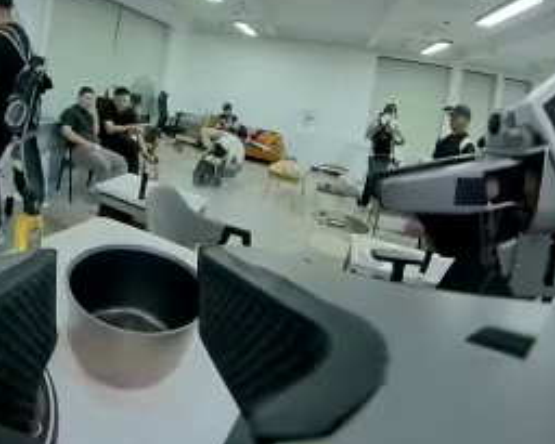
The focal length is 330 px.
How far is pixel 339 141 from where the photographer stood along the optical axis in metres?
5.232

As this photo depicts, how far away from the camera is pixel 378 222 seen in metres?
4.537

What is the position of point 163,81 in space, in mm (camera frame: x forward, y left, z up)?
(4837, 1751, 2250)

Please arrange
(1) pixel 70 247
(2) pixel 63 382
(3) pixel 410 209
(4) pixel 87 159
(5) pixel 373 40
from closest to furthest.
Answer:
1. (3) pixel 410 209
2. (2) pixel 63 382
3. (1) pixel 70 247
4. (4) pixel 87 159
5. (5) pixel 373 40

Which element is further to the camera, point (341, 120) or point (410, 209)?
point (341, 120)

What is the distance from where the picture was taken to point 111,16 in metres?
3.547

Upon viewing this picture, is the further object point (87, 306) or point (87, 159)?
point (87, 159)

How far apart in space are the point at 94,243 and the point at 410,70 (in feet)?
18.028

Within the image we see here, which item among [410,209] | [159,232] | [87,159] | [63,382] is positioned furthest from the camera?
[87,159]

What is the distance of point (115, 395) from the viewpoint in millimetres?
479

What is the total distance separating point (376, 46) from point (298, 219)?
292.9 cm

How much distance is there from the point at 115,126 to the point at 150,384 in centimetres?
336.7

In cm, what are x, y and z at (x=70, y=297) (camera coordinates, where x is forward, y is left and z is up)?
(43.7, 28.2, -13.2)

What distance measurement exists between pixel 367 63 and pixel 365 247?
3711mm

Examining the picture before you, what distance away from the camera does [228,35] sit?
4.560m

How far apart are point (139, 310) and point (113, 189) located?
1380 mm

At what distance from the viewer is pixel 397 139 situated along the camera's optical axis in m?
4.992

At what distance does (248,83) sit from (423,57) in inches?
110.29

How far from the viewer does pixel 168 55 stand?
4.666m

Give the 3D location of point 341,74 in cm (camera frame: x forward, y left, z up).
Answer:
(482.7, -106.2, 206.7)

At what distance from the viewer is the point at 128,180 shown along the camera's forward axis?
2.004 meters

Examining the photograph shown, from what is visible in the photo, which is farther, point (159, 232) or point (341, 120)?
point (341, 120)

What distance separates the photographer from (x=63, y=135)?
2.726m
